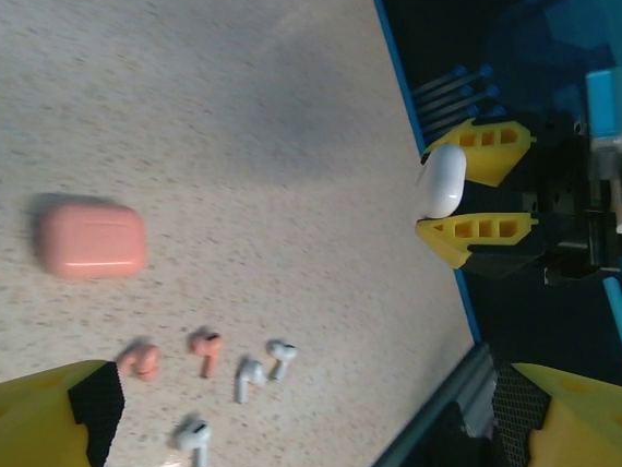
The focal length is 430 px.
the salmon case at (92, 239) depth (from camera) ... 0.238 m
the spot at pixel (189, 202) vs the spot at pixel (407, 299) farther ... The spot at pixel (407, 299)
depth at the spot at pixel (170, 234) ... 0.303 m
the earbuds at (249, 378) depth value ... 0.317 m
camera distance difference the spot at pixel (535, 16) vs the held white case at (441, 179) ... 0.423 m
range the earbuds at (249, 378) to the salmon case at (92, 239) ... 0.153 m
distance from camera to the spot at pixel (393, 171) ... 0.633 m
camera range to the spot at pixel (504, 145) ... 0.258 m
